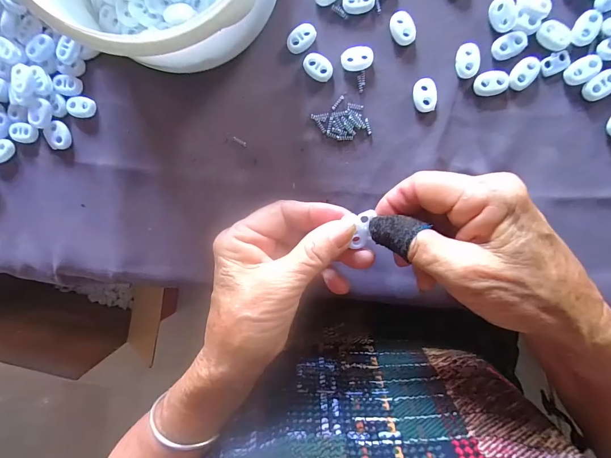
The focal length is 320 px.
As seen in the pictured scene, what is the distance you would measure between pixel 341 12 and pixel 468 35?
9.1cm

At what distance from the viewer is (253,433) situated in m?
0.207

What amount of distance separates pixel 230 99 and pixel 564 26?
234 mm

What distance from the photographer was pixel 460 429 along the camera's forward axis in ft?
0.622

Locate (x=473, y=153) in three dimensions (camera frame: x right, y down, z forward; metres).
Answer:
(0.120, -0.054, 0.231)

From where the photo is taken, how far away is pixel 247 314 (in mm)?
181

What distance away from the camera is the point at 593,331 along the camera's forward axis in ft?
0.495

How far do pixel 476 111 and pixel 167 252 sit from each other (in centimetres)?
25.3

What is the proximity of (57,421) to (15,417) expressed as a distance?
0.156 meters

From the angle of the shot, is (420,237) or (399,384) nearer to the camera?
(420,237)

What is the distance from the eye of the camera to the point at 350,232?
0.625ft

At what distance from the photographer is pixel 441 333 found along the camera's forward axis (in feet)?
1.088

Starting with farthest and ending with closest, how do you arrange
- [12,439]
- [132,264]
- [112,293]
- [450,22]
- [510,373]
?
[12,439] → [112,293] → [510,373] → [132,264] → [450,22]

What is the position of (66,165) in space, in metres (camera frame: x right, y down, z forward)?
(-0.190, -0.050, 0.258)

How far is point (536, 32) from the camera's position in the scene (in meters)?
0.220

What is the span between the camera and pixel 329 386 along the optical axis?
227 millimetres

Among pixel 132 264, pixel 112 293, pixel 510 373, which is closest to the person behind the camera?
pixel 132 264

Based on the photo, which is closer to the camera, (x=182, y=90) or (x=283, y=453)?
(x=283, y=453)

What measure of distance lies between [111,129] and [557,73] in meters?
0.328

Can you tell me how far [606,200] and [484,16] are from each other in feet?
0.504

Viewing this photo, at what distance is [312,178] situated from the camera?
0.244m

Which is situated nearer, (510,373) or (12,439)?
(510,373)

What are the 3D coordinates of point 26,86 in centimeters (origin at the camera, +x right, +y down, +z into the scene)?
(-20.5, -10.5, 23.9)
